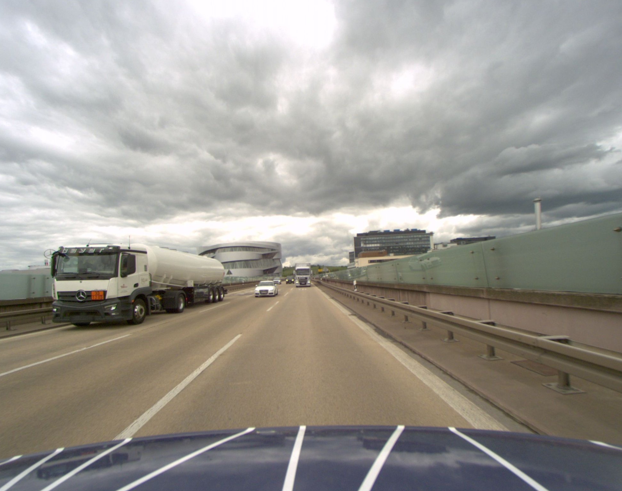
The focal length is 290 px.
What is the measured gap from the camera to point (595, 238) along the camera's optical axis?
13.2ft

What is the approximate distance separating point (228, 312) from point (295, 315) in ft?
13.2

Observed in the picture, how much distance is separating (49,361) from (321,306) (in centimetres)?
1180

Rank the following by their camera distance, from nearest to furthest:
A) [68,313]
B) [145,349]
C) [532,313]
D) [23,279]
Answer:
1. [532,313]
2. [145,349]
3. [68,313]
4. [23,279]

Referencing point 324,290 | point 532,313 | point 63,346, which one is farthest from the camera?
point 324,290

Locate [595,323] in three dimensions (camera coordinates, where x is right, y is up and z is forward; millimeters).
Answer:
(3840, -1062, 3938)

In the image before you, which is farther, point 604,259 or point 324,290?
point 324,290

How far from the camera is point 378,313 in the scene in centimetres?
1157

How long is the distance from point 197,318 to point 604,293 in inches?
516

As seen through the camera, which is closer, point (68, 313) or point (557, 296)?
point (557, 296)

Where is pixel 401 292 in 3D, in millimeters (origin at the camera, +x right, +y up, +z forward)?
(3727, -1975, 11988)

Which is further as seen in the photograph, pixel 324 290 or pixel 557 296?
pixel 324 290

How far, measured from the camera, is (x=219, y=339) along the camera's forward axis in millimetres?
8002

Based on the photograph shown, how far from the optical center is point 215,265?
68.3 feet

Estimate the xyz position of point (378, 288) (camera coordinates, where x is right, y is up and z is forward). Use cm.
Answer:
(362, -238, 1570)

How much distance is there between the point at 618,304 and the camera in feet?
12.2

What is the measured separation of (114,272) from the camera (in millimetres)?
11658

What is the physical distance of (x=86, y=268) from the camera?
35.2ft

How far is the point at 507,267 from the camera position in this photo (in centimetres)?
579

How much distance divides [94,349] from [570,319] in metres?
10.0

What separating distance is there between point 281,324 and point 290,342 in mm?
2859

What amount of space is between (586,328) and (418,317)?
2.95 metres

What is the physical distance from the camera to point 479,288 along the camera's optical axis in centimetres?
652
